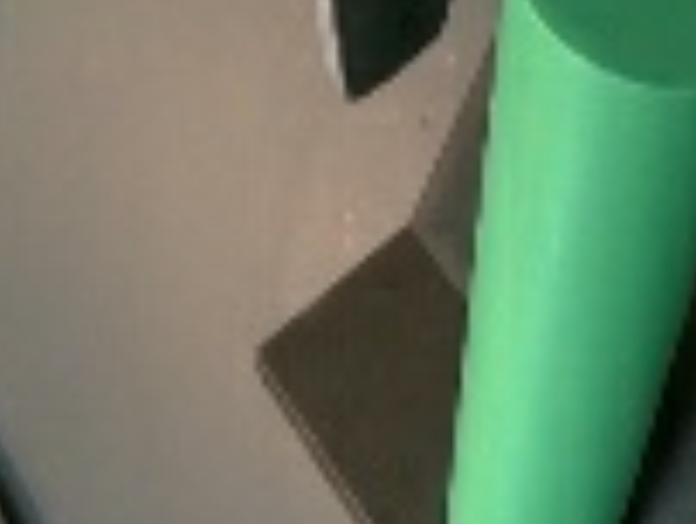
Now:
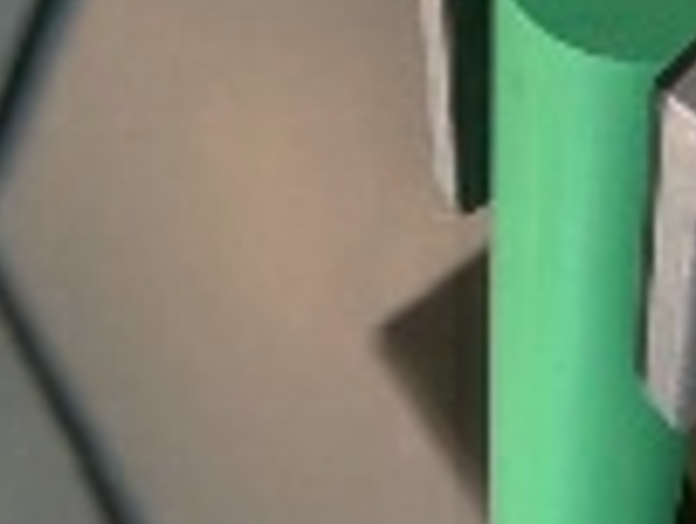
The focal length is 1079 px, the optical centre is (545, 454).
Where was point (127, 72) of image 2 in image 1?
[25, 93]
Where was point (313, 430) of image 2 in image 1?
[227, 463]
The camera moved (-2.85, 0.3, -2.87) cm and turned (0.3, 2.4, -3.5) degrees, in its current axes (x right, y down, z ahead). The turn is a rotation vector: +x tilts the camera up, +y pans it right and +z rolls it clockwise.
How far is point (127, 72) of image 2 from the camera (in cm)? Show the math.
Match in image 1: (25, 93)
Lens distortion: small, but non-square pixels can throw off triangulation
Estimated depth ≈ 33.3 cm
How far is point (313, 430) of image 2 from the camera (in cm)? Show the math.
Match in image 1: (227, 463)
Lens distortion: small
With the camera's turn undone = (227, 463) rotated by (-0.3, -2.4, 3.5) degrees = (177, 448)
Shift in x = 177 − 313 = -136 px
Pixels from centre = 177 − 545 = -368 px
Depth = (focal length × move right − pixels from centre × move ahead) / shift = (1079 × (-2.85) − (-368) × (-2.87)) / (-136) = (-3075.15 − 1056.16) / (-136) = -4131.31 / (-136) = 30.4 cm
